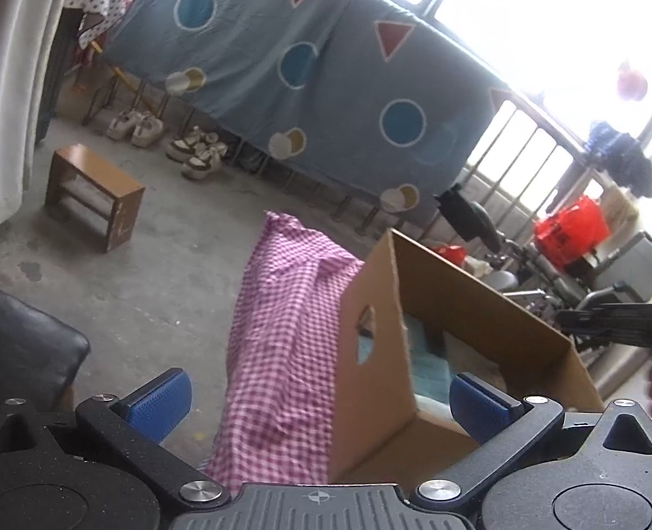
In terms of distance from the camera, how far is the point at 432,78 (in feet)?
5.156

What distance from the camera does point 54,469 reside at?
55mm

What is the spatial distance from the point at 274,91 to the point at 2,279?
129.7 cm

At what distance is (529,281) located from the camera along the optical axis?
1.552m

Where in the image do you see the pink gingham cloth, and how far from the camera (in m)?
(277, 334), 0.374 m

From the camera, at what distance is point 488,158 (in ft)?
5.882

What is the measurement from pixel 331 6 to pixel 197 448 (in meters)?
1.632

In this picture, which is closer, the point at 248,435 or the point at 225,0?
the point at 248,435

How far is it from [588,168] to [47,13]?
222.0 centimetres

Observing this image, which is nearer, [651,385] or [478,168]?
[651,385]

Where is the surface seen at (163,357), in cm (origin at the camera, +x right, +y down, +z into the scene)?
(-37.2, 21.1, 85.6)

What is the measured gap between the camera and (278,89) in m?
1.616

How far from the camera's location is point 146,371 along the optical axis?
0.800m

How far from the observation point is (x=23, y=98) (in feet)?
2.264

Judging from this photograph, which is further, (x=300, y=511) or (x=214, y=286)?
(x=214, y=286)

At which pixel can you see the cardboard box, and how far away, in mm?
[373,383], 313 mm

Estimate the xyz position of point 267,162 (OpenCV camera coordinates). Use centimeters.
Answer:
(-27.0, -48.1, 183.7)

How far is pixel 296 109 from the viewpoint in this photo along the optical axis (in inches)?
65.53

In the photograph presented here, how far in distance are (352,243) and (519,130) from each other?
98.7 centimetres
